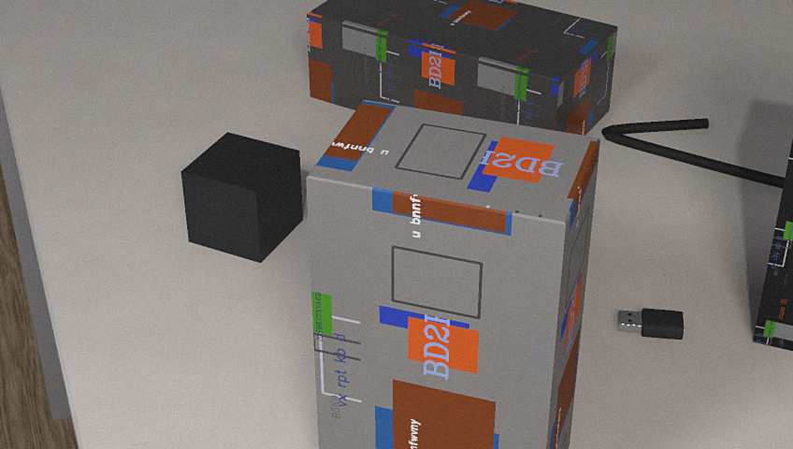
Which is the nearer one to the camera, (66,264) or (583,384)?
(583,384)

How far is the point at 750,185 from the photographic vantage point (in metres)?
0.79

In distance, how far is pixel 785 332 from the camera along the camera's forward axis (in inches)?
25.79

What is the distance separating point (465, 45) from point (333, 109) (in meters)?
0.11

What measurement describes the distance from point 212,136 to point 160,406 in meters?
0.26

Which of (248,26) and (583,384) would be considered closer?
(583,384)

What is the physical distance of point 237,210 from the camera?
2.330 ft

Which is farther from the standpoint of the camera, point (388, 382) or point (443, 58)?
point (443, 58)

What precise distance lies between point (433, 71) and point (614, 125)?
0.12 meters

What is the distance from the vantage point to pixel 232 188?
70.3 centimetres

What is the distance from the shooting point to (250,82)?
90.1 centimetres

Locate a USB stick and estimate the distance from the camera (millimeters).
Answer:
(653, 323), 666 millimeters

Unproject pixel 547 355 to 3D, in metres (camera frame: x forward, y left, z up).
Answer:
(0.495, -0.058, -0.050)

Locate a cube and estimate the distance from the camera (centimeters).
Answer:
(242, 196), 70.3 centimeters

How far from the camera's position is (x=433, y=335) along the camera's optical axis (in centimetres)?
50.8

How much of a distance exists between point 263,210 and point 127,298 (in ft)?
0.28

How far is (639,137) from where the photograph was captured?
83.9 cm

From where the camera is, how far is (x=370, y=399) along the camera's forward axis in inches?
21.21

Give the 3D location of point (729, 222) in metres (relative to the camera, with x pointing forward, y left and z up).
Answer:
(0.757, -0.195, 0.001)
